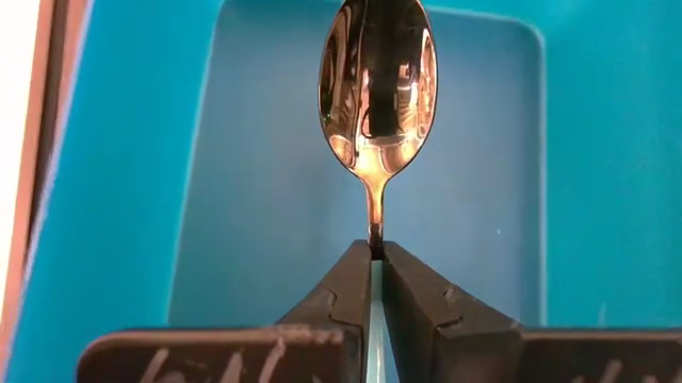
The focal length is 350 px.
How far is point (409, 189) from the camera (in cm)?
15.4
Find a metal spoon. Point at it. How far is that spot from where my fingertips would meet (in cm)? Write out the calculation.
Where the fingertips would meet: pixel (376, 254), depth ~ 11.0 cm
Metal spoon: pixel (375, 85), depth ~ 9.6 cm
Forward = object depth - fingertip depth = 9.6 - 11.0 = -1.4 cm
Right of the fingertips ~ -0.1 cm
Down from the fingertips ~ -5.0 cm
Distance = sqrt(forward**2 + right**2 + down**2) = sqrt((-1.4)**2 + (-0.1)**2 + (-5.0)**2) = 5.2 cm
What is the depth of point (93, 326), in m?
0.105
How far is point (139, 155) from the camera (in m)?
0.121
